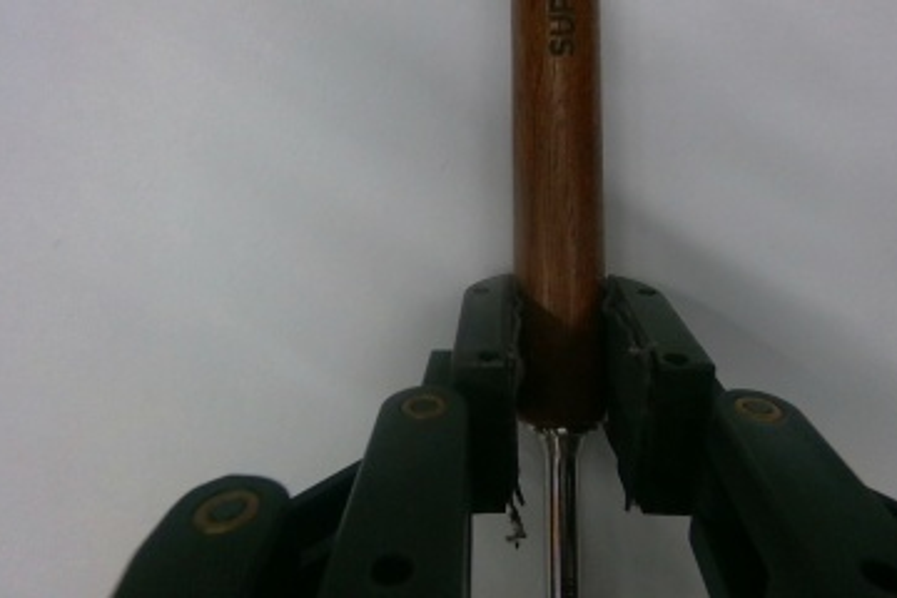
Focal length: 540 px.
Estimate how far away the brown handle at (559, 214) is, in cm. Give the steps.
Physical size ≈ 1.4 cm
Edge pixels: (517, 214), (599, 214)
Apparent size = 599 - 517 = 82 px
Depth = focal length * physical size / apparent size = 540 * 1.4 / 82 = 9.2 cm
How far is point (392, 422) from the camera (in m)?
0.067
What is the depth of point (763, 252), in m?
0.117
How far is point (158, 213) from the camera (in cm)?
11.1
